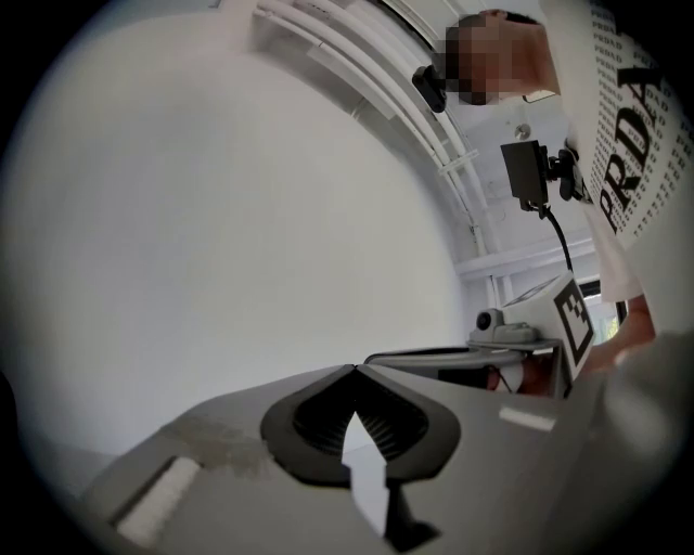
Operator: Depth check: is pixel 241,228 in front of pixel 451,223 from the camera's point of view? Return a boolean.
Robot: True
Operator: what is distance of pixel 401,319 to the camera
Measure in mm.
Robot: About 755 mm
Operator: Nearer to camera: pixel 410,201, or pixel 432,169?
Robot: Pixel 410,201
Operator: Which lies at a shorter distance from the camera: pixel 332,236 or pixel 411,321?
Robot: Pixel 332,236
